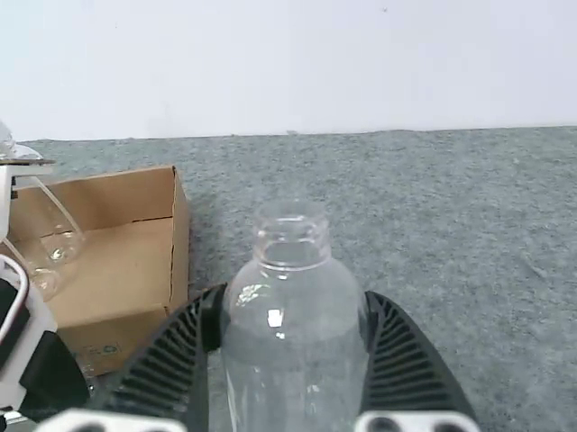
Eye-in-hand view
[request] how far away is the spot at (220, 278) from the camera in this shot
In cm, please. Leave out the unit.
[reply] 28.5
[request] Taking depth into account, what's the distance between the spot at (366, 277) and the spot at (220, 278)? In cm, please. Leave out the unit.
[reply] 10.0
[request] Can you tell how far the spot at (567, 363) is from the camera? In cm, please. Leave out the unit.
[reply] 21.9
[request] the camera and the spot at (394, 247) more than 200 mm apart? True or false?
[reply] True
